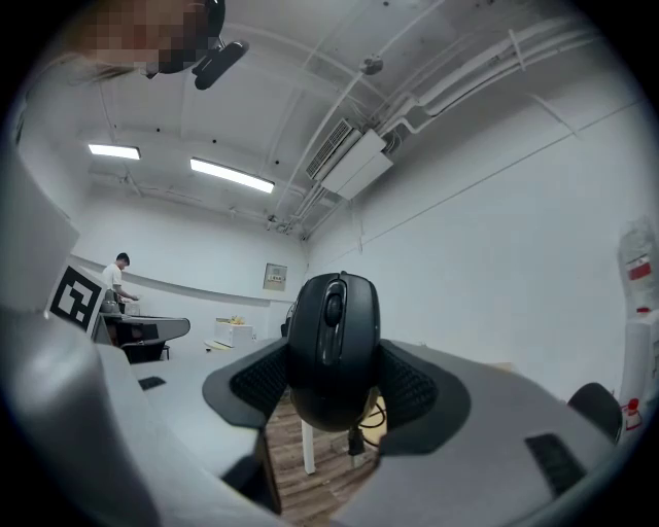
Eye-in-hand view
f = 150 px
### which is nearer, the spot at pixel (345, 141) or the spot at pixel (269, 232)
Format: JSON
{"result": "spot at pixel (345, 141)"}

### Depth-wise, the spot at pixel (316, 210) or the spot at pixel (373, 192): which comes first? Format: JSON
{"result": "spot at pixel (373, 192)"}

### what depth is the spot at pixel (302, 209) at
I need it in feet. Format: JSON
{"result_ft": 9.0}

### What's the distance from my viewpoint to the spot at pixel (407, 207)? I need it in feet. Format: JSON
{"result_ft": 5.1}

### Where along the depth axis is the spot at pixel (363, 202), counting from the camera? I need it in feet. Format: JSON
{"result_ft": 7.3}

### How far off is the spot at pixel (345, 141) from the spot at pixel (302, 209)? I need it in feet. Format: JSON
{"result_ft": 5.0}

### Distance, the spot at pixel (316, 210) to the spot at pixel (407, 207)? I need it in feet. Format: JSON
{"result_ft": 5.8}

